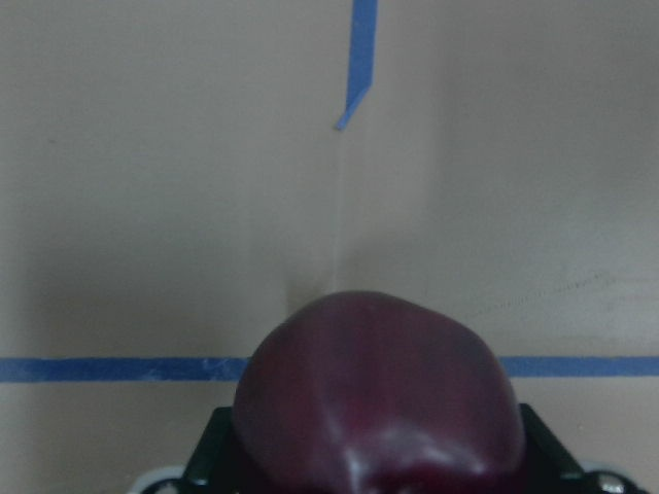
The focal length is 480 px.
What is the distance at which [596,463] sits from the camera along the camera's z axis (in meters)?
0.225

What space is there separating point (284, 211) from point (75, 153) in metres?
0.081

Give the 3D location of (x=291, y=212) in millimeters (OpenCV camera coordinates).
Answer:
(-16, -15, 191)

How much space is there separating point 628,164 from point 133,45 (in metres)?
0.208

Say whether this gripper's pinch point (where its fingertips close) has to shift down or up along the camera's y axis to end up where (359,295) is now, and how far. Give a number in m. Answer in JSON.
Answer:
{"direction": "up", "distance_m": 0.040}

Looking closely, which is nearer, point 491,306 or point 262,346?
point 262,346

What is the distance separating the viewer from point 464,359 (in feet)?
0.512

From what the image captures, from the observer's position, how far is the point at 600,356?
21.8cm

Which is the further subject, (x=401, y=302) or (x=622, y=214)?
(x=622, y=214)

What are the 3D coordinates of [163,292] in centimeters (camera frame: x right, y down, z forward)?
(-6.7, 1.7, 18.9)

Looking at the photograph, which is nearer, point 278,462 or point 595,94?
point 278,462

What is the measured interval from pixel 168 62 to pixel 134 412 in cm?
13.9

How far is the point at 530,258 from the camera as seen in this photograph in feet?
0.679

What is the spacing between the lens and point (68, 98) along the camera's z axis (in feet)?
0.576

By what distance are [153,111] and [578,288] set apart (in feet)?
0.630

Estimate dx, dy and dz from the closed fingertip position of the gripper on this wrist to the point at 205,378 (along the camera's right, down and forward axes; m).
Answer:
(-0.064, -0.004, 0.036)

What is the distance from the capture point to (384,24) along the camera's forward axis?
18.6 cm

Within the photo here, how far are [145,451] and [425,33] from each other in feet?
0.669

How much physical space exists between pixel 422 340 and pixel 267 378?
5.2 cm

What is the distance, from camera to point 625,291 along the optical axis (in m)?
0.215

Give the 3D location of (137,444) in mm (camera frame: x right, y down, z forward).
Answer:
(-80, 80, 196)

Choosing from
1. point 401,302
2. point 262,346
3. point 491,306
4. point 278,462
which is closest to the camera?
point 278,462

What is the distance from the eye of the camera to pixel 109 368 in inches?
7.51

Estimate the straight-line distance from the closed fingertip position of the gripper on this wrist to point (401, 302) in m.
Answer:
0.047

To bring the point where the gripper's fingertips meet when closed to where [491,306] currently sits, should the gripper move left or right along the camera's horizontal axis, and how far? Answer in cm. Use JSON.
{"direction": "right", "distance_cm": 5.7}

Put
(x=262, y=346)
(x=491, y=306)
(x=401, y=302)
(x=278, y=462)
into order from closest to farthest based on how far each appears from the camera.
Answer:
(x=278, y=462) → (x=262, y=346) → (x=401, y=302) → (x=491, y=306)

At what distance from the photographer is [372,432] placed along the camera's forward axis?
127 mm
